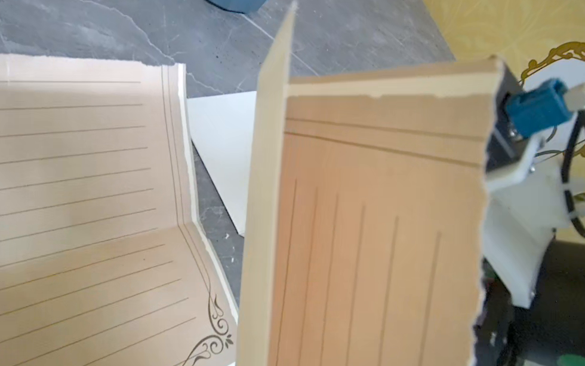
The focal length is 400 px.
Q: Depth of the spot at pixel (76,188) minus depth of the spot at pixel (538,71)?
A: -502 mm
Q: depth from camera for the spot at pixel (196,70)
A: 338 mm
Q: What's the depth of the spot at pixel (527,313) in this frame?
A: 187 mm
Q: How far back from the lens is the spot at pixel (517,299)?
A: 187 mm
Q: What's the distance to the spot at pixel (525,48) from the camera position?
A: 725 mm
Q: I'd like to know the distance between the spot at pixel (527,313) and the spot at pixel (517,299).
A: 7 mm
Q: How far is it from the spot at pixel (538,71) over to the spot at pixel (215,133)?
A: 614 mm
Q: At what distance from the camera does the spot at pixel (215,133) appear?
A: 317 mm
